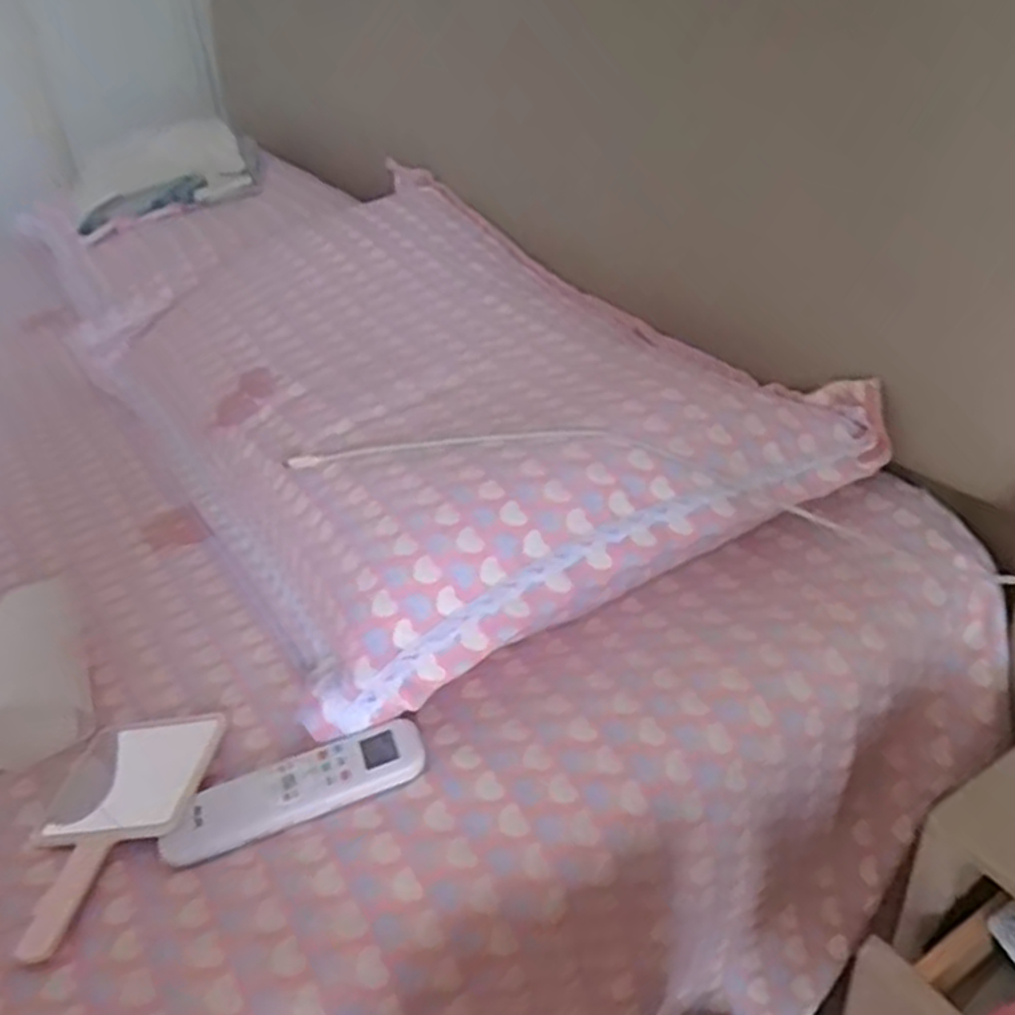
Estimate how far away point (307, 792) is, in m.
0.50
